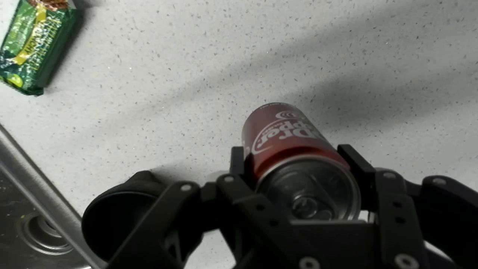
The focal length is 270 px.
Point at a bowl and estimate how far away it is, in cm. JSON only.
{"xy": [115, 220], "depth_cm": 30.9}
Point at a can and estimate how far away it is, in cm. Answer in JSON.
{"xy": [286, 130], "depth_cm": 15.0}
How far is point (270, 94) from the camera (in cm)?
30.0
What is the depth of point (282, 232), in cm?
8.0
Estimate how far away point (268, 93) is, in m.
0.300
